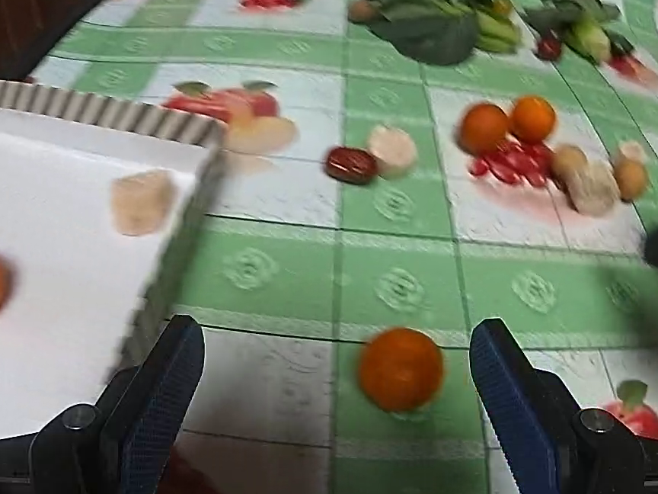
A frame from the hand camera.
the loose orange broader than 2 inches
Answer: No
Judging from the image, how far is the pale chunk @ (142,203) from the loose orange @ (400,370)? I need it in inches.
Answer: 5.2
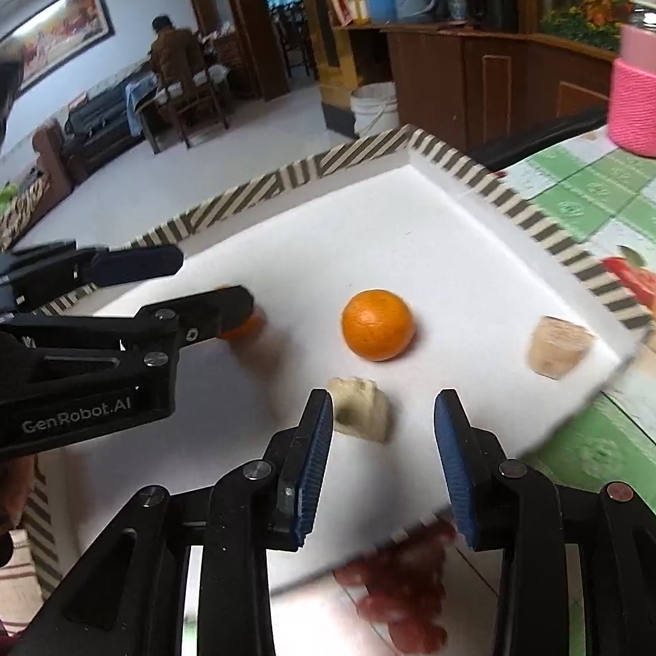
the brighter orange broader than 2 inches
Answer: No
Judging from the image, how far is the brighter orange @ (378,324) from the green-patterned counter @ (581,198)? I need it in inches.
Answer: 8.6
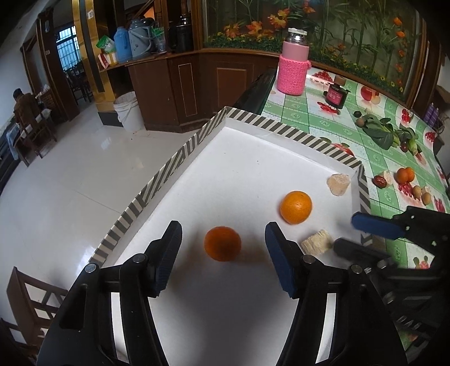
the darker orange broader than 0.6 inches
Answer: Yes
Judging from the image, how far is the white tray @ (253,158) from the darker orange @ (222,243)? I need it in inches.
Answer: 5.2
